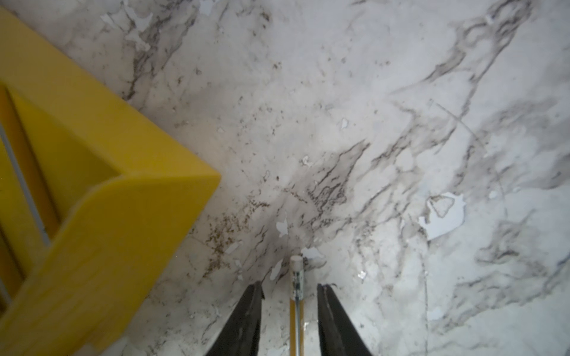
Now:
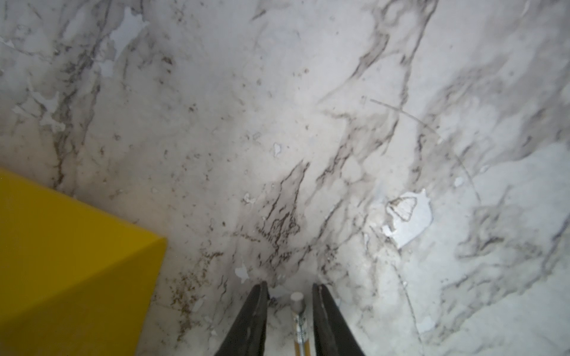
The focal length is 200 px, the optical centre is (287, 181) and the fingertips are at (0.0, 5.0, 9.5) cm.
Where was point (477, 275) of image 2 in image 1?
[489, 280]
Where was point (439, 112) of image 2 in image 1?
[491, 131]
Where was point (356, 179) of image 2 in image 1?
[407, 169]
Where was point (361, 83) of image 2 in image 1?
[432, 87]
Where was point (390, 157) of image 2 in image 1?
[441, 158]
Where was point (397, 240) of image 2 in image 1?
[429, 232]
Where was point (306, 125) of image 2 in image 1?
[375, 110]
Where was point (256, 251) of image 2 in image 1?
[301, 211]
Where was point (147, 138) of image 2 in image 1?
[227, 80]
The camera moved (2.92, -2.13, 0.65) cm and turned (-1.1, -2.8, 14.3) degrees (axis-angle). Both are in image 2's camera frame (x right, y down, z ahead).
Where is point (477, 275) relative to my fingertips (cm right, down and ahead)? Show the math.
In image 1: (489, 280)
Lens distortion: small
Without the rotation = (489, 280) rotated by (1.1, 2.8, -14.3) degrees = (527, 224)
Disparity in y = 224 − 275 = -51 px
Pixels from centre = 224 − 181 = 43 px
Depth = (focal length × move down − pixels from centre × move ahead) / disparity = (200 × (-2.13) − 43 × 0.65) / (-51) = (-426 − 27.95) / (-51) = -453.95 / (-51) = 8.9 cm
Right of the camera ≈ 8.5 cm
Down from the camera ≈ 3.9 cm
Offset = (right, down, depth) − fingertips = (8.5, 3.9, 8.9) − (0.0, 5.0, 9.5) = (8.5, -1.1, -0.6) cm
Would the fingertips close on that exact spot? no
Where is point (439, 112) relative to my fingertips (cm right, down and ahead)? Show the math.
In image 1: (491, 131)
Lens distortion: small
Without the rotation = (491, 131) rotated by (1.1, 2.8, -14.3) degrees = (493, 71)
Disparity in x = 493 − 439 = 54 px
Pixels from centre = 493 − 287 = 206 px
Depth = (focal length × move right − pixels from centre × move ahead) / disparity = (200 × 2.92 − 206 × 0.65) / 54 = (584 − 133.9) / 54 = 450.1 / 54 = 8.3 cm
Right of the camera ≈ 6.3 cm
Down from the camera ≈ -2.7 cm
Offset = (right, down, depth) − fingertips = (6.3, -2.7, 8.3) − (0.0, 5.0, 9.5) = (6.3, -7.7, -1.2) cm
Would the fingertips close on that exact spot? no
